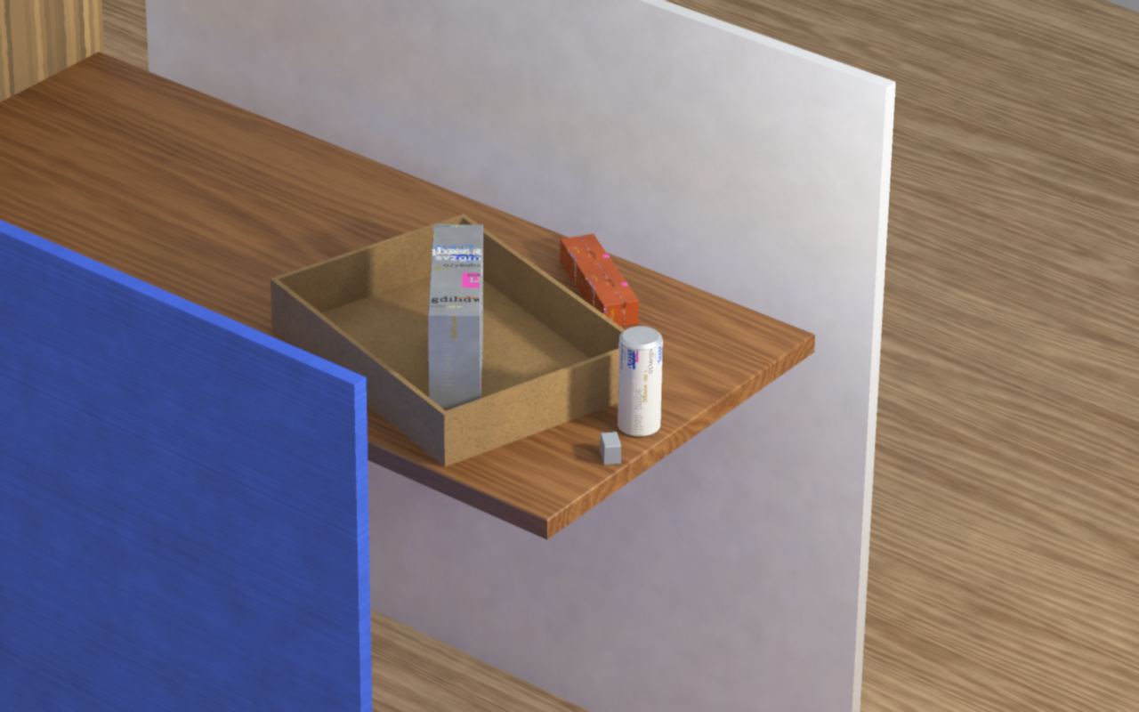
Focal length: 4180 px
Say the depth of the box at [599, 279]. Depth: 5.45 m.
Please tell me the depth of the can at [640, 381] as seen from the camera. The can at [640, 381] sits about 5.14 m away.
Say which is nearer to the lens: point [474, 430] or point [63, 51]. Point [474, 430], by the look of it.
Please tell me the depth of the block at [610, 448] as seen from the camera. I'd estimate 5.12 m.
